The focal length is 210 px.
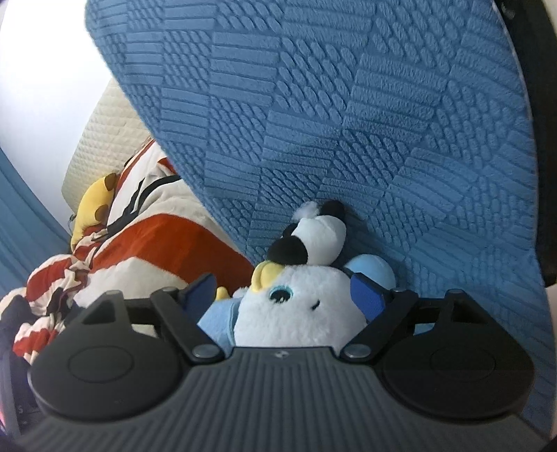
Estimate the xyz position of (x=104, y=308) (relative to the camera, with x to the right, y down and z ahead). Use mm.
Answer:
(-75, 37, 72)

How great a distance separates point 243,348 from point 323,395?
0.091 feet

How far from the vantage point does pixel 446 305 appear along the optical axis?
7.2cm

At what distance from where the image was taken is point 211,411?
36mm

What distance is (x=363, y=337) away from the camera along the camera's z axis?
0.206ft

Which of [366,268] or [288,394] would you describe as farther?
[366,268]

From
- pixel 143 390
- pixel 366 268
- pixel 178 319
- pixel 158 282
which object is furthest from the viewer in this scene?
pixel 158 282

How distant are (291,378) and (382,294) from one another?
0.222 ft

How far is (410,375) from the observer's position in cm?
4.2

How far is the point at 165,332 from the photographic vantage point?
7.0cm

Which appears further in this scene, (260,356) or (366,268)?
(366,268)

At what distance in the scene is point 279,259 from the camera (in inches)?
6.93

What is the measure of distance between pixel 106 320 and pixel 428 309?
142 mm

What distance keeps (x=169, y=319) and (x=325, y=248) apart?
133mm

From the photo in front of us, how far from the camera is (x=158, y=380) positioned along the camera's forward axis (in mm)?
43

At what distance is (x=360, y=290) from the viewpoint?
0.119 m

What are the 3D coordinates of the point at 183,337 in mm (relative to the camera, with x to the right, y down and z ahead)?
(-31, 37, 63)
